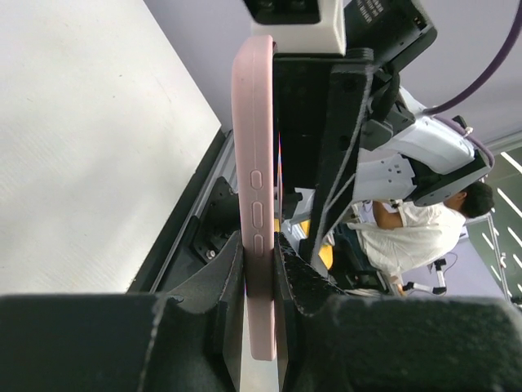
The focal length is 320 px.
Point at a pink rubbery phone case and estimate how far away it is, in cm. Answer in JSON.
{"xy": [253, 116], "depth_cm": 9.2}
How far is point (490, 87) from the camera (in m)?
0.631
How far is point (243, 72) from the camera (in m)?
0.089
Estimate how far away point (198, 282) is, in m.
0.087
